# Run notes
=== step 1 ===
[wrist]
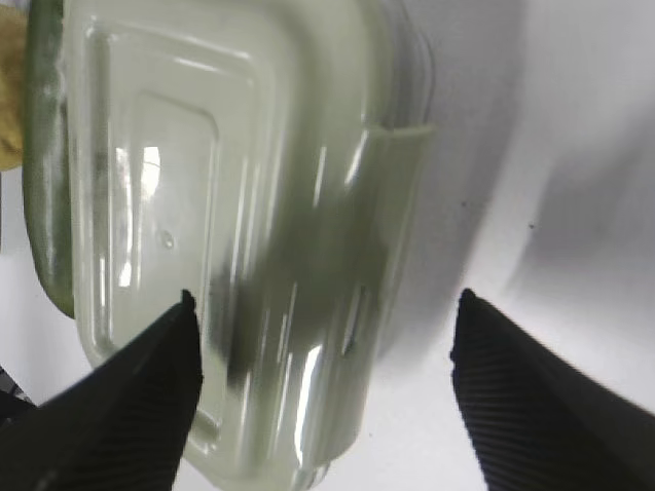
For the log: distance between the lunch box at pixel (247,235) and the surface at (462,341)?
~0.054 m
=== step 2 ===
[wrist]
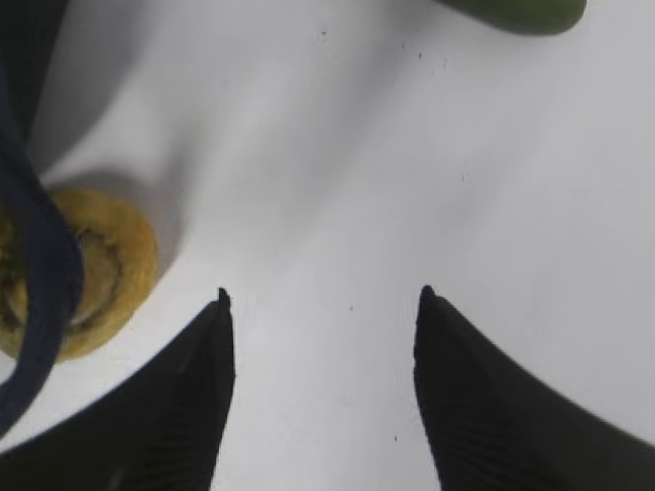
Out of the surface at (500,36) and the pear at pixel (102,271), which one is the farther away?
the surface at (500,36)
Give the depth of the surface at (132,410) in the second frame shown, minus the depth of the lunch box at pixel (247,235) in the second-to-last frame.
-0.038 m
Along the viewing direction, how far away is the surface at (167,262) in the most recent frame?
~0.249 m
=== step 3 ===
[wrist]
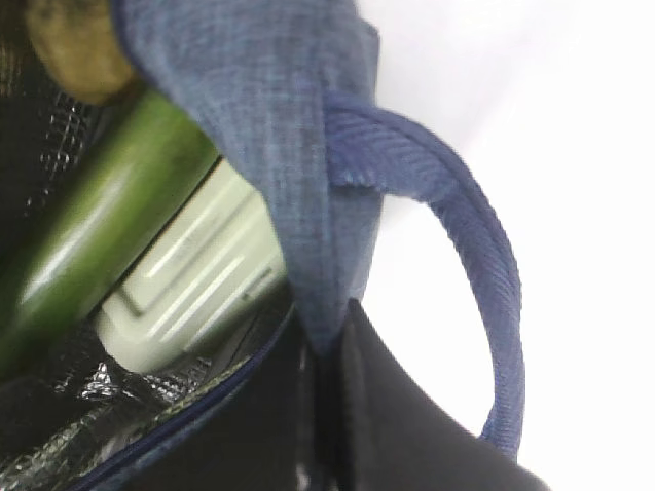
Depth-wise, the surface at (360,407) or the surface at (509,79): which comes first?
the surface at (360,407)
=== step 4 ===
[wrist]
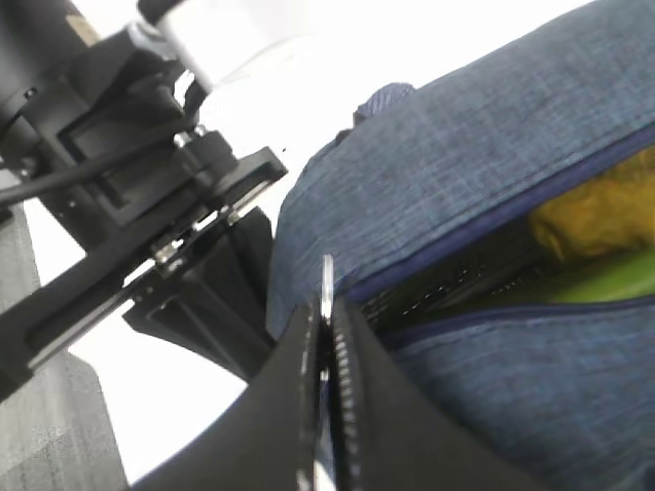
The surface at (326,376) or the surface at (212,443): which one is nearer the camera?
the surface at (212,443)
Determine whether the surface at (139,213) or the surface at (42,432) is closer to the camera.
the surface at (139,213)
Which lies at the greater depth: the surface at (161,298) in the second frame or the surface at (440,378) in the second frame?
the surface at (161,298) in the second frame
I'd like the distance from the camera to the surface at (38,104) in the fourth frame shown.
~0.167 m
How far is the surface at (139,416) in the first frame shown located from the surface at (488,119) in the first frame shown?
~0.112 m
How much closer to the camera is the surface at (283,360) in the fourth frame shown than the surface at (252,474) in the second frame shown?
0.174 m
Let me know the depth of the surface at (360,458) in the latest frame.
~0.063 m
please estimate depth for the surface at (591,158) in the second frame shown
~0.278 m
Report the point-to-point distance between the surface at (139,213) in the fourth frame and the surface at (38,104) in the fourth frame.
~0.048 m
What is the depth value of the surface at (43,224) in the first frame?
~0.217 m
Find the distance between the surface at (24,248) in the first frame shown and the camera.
~0.335 m
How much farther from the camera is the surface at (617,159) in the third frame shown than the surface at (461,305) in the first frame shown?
0.152 m
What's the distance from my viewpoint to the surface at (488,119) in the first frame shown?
~0.138 m
